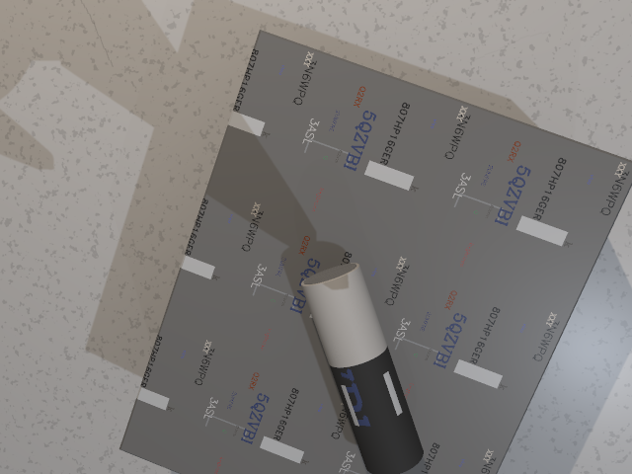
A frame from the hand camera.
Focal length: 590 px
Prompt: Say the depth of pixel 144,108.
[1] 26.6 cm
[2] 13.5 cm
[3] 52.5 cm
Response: 1

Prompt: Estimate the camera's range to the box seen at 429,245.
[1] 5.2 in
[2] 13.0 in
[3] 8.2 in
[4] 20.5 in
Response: 3

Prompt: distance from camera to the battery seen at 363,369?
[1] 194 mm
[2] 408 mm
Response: 1

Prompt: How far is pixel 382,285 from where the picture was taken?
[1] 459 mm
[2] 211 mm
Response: 2

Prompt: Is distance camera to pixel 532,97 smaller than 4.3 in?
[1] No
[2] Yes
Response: 1

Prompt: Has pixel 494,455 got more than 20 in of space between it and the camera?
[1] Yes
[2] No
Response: 2

